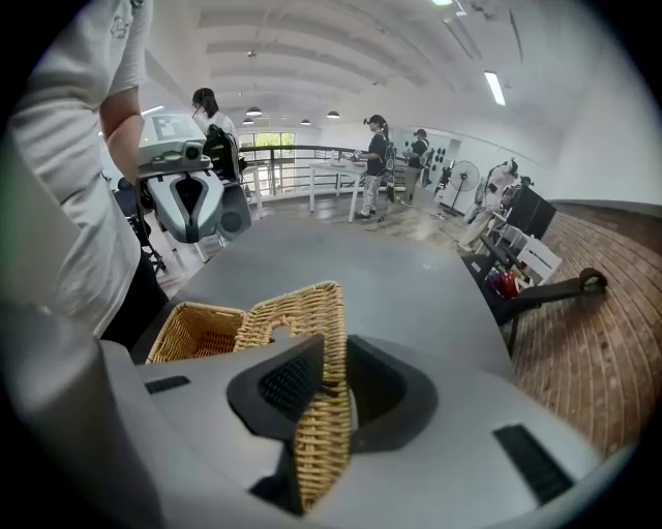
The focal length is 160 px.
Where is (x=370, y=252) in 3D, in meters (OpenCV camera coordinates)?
(0.113, -0.021, 0.486)

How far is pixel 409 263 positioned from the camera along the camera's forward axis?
17.97 inches

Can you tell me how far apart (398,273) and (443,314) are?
0.159 metres

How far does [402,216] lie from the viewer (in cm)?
296.3

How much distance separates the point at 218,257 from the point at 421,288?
1.895 feet

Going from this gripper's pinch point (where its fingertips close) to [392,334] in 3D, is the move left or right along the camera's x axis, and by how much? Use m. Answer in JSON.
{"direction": "right", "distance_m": 0.118}

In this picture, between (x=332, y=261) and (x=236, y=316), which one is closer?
(x=236, y=316)

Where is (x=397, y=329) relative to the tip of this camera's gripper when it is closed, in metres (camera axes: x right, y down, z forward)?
(0.132, 0.087, 0.177)

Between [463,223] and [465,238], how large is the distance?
1.714 m

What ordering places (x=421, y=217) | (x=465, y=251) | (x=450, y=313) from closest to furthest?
1. (x=450, y=313)
2. (x=465, y=251)
3. (x=421, y=217)

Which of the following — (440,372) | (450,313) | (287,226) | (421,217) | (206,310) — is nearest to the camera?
(206,310)

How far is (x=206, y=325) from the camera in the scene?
0.203m

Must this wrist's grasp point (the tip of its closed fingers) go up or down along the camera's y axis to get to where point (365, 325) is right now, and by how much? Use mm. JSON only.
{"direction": "down", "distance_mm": 77}

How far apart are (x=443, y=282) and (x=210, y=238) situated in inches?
95.07

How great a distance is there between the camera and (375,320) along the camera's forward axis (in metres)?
0.297

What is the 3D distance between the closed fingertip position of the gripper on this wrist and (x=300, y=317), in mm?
34

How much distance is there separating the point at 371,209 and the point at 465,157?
3596 millimetres

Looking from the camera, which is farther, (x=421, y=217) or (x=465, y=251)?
(x=421, y=217)

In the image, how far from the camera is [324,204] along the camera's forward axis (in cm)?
299.1

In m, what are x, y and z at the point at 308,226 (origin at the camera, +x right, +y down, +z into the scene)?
(-0.101, -0.125, 0.582)

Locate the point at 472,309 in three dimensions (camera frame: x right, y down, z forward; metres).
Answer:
(0.365, 0.134, 0.325)

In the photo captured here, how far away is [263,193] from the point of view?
2.994 m

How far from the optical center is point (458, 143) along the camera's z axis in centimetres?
309.5

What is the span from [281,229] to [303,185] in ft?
10.749

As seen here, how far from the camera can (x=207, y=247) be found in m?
1.600

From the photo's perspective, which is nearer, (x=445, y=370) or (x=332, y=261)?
(x=445, y=370)

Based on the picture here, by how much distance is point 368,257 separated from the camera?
46.3cm
